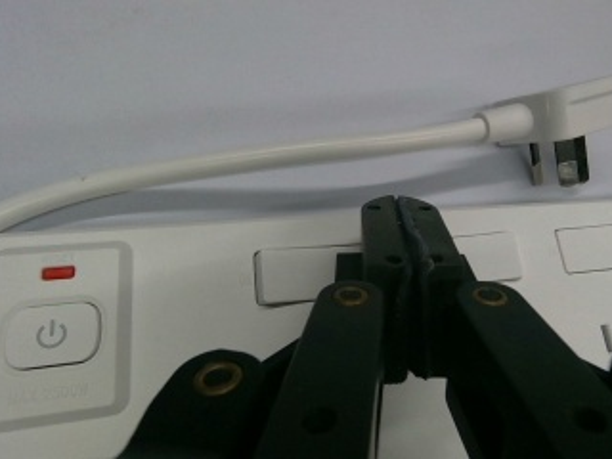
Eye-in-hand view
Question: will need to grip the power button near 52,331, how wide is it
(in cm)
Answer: Somewhere near 1.2 centimetres.

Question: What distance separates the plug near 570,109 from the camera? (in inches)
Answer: Its depth is about 5.0 inches.

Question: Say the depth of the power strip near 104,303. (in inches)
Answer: It's 3.7 inches away.

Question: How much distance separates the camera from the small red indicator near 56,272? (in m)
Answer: Maybe 0.094 metres.

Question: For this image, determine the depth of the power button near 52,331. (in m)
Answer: 0.090 metres or so.

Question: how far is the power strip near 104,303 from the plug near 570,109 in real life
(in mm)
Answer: Straight line: 138 millimetres.

